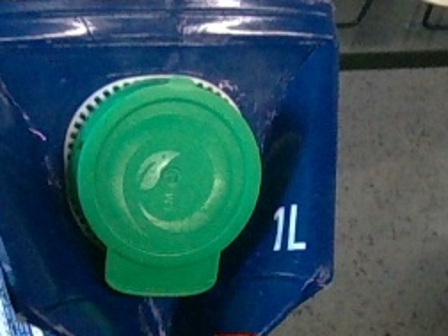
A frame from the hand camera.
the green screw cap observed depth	10.8 cm.
